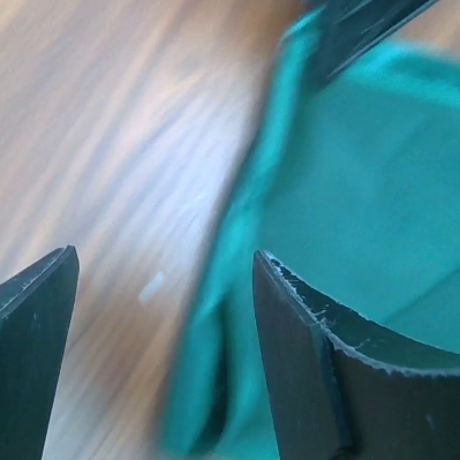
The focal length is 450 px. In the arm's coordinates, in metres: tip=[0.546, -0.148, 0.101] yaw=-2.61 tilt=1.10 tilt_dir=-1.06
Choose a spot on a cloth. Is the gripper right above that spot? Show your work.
Cloth: pixel (394, 182)
Going straight down, the gripper lands at: (162, 276)
Offset right in the image ≈ 0.128 m
Offset up in the image ≈ 0.052 m
Image right, in the arm's axes = (cos(yaw), sin(yaw)) = (cos(-2.61), sin(-2.61)) = (-0.862, -0.507)
Image up, in the arm's axes = (-sin(yaw), cos(yaw)) = (0.507, -0.862)
Move = offset right × image right + offset up × image up = 0.128 × (-0.862, -0.507) + 0.052 × (0.507, -0.862) = (-0.084, -0.110) m
Goal = tip + move = (0.546, -0.148) + (-0.084, -0.110) = (0.462, -0.258) m
Distance to move = √((-0.084)² + (-0.110)²) = 0.138 m
Lined up (within 0.02 m)? 0.138 ≥ 0.02, so no
